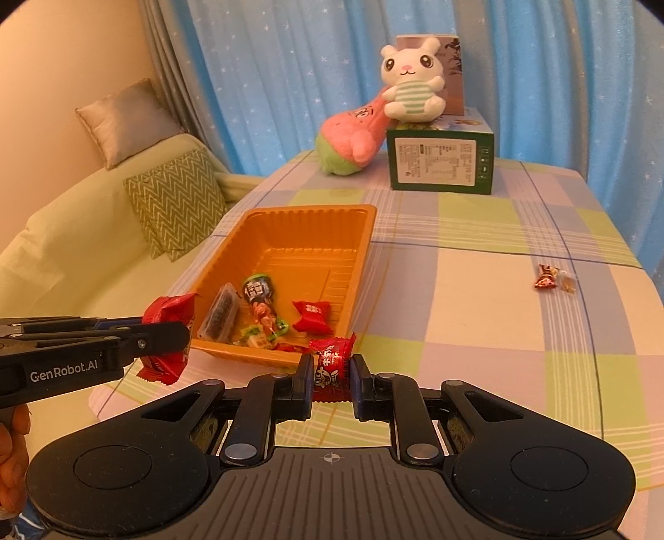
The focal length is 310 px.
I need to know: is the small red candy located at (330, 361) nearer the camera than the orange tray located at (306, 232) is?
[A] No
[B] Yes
B
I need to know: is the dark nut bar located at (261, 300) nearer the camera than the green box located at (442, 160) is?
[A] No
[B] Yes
B
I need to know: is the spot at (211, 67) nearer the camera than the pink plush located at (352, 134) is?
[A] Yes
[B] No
B
